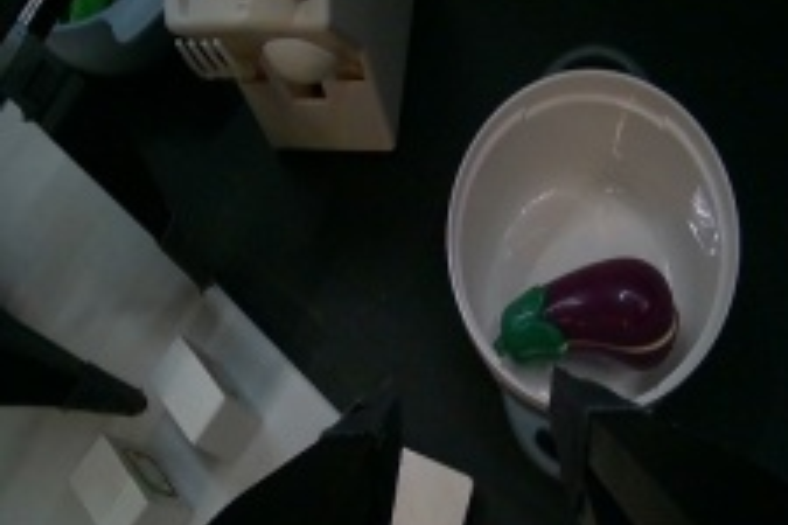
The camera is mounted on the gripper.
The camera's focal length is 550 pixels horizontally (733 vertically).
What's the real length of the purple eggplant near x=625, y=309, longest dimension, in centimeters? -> Approximately 7.0 cm
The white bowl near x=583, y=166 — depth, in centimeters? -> Approximately 26.2 cm
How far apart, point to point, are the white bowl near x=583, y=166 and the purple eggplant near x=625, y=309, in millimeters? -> Approximately 64 mm
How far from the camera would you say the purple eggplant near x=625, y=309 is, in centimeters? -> Approximately 22.7 cm
